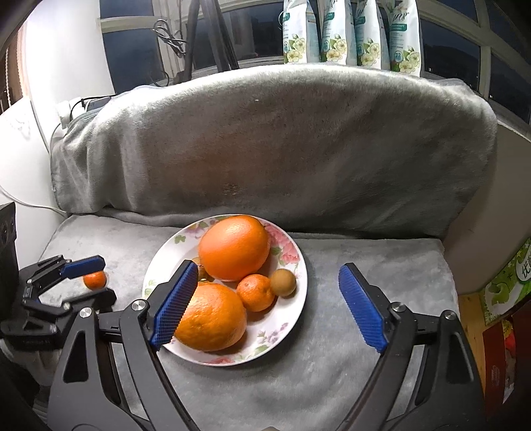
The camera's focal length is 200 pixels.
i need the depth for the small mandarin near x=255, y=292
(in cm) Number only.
17.1

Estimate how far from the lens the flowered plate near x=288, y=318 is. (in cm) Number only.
15.8

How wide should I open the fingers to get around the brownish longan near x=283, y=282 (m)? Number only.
0.023

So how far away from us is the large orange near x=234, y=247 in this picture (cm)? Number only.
18.1

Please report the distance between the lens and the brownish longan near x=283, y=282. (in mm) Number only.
170

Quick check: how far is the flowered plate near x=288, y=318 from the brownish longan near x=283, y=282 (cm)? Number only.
3.3

